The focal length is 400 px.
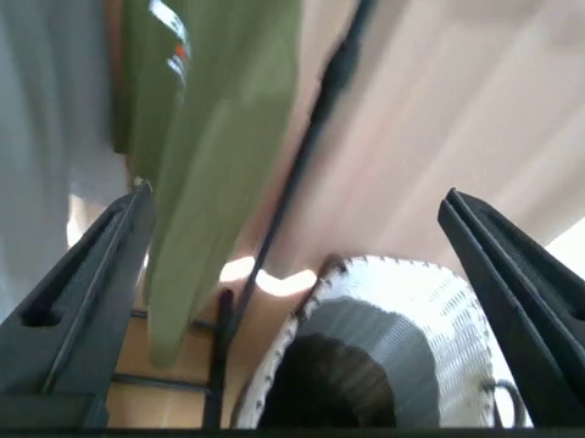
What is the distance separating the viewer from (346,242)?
1.050 meters

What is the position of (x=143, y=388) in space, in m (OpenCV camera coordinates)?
(-0.319, 0.363, 0.818)

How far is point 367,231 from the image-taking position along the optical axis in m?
1.014

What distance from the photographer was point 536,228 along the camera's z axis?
3.110 feet

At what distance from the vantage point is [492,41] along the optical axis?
0.649m

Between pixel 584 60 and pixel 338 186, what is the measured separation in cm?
47.7

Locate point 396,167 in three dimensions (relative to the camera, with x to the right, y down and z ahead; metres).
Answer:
(0.219, -0.109, 0.849)

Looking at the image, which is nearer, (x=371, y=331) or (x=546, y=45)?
(x=546, y=45)

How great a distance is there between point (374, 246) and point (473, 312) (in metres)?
0.353

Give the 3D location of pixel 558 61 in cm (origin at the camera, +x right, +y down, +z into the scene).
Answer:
(43.8, -26.0, 66.8)

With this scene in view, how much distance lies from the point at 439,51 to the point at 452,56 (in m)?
0.027

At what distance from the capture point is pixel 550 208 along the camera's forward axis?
2.990 feet

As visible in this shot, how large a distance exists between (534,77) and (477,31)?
0.477 ft

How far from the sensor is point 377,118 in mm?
753

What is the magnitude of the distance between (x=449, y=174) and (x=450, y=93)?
0.661 ft

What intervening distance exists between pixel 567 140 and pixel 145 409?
3.265 ft

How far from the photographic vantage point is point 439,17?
617 mm

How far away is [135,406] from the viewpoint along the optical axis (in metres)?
0.792

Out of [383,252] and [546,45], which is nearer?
[546,45]

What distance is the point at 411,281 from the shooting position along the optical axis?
0.787 metres
